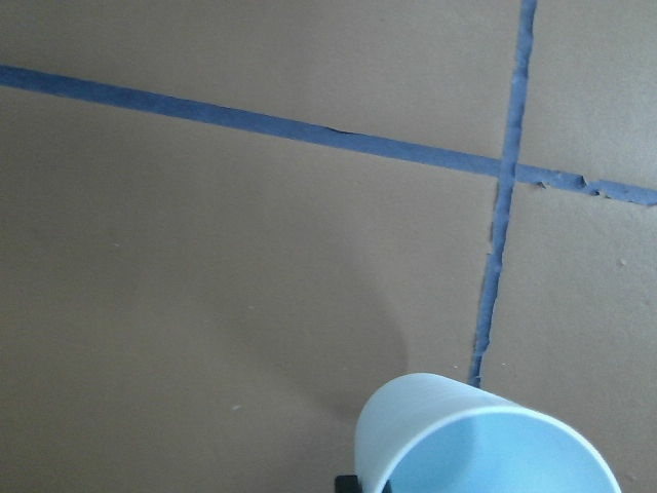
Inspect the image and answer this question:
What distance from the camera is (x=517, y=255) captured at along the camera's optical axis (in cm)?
26.8

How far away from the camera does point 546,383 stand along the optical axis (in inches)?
10.64

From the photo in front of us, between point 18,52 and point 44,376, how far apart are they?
15.5cm

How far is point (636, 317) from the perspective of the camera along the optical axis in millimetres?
280

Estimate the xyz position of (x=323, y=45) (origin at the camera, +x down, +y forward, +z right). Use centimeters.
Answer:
(-10.6, 24.9, -0.3)

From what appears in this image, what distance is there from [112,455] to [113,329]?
0.062 m

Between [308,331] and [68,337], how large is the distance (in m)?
0.116

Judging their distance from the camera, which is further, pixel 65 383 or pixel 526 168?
pixel 526 168

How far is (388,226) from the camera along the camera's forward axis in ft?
0.837

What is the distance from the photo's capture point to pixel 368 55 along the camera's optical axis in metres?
0.253

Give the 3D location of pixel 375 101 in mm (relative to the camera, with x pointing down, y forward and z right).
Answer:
(-79, 254, 25)

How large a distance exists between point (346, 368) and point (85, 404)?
129 millimetres

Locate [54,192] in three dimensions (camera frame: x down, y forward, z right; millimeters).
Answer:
(-27, 228, -131)

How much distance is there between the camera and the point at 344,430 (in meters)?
0.251

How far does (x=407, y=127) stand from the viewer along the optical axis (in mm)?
257

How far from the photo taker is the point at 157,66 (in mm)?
236

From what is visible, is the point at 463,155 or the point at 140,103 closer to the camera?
the point at 140,103

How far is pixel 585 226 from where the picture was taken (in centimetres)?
27.5

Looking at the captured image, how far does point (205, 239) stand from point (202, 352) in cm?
5.7

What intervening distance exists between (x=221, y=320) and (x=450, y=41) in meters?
0.193

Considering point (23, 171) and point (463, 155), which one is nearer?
point (23, 171)
